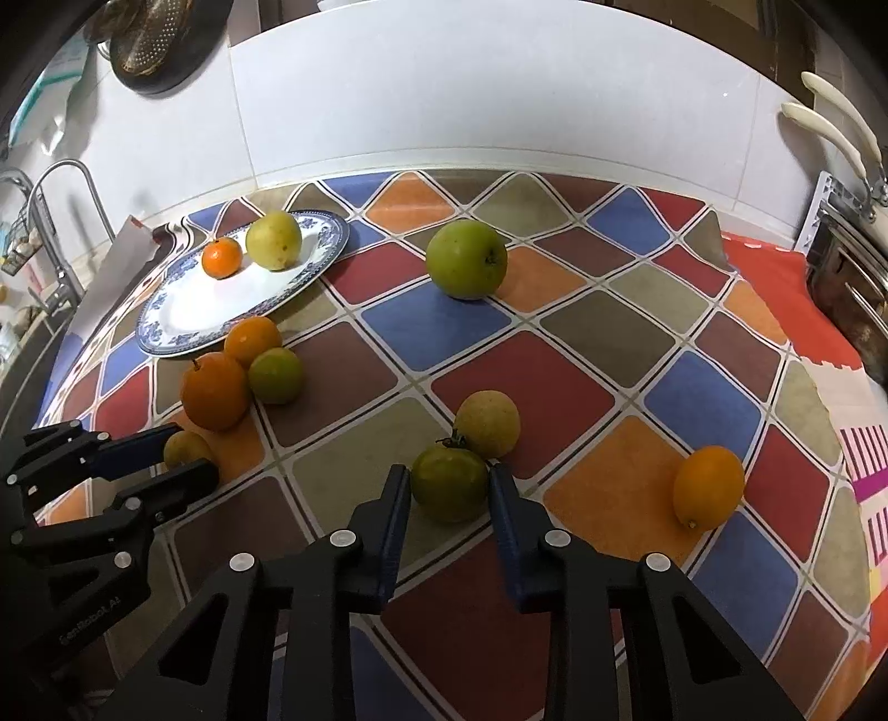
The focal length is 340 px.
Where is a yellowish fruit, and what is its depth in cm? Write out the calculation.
Position in the image: (487, 424)
Edges: (459, 407), (518, 439)
Apparent size = sqrt((518 - 459)^2 + (439 - 407)^2) = 67 px
Real size: about 2.6 cm
Distance = focal length * real size / apparent size = 340 * 2.6 / 67 = 13.2 cm
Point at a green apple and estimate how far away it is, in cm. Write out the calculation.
Position in the image: (466, 259)
Edges: (425, 260), (507, 260)
Apparent size = 507 - 425 = 82 px
Real size: about 4.8 cm
Distance = focal length * real size / apparent size = 340 * 4.8 / 82 = 19.9 cm
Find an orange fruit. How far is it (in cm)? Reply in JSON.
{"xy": [709, 487], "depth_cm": 9.9}
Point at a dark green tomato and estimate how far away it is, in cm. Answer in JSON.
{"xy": [450, 490], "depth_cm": 11.2}
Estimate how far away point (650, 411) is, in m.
0.15
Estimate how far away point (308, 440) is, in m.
0.15
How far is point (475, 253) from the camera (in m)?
0.18
